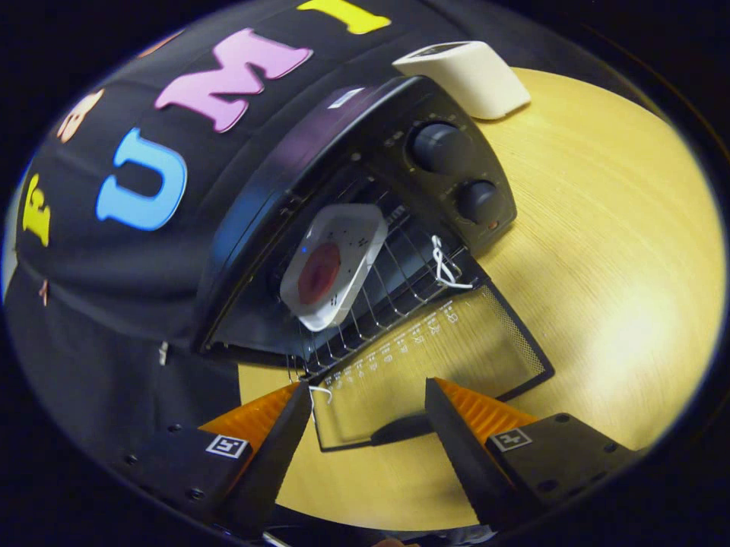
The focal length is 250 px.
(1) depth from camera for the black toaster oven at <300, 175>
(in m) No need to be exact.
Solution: 0.12 m
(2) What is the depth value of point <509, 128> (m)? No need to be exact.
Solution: 0.27 m
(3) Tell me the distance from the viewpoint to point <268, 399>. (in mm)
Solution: 113 mm
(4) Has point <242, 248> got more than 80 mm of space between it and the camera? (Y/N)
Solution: Y
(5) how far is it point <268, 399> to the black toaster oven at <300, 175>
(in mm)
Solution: 143 mm
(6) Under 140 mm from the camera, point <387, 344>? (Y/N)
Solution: N
